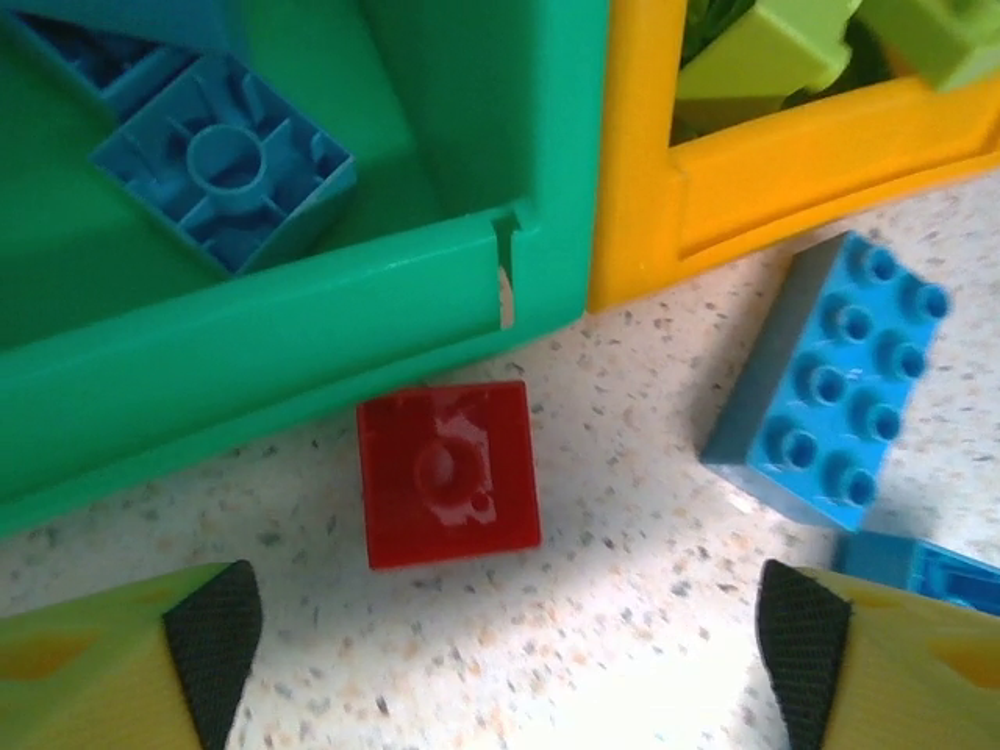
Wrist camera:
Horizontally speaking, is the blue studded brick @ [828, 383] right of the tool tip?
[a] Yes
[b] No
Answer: [a] Yes
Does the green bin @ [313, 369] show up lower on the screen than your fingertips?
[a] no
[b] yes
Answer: [a] no
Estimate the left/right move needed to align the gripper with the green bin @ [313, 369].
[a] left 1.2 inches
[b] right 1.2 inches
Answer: [a] left 1.2 inches
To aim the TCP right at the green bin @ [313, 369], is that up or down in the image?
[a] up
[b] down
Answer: [a] up
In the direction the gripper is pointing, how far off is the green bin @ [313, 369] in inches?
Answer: 0.7 inches.
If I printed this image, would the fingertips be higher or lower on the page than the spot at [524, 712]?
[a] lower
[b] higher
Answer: [b] higher
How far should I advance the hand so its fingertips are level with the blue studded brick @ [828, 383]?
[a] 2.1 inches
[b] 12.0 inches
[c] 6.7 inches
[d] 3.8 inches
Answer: [a] 2.1 inches
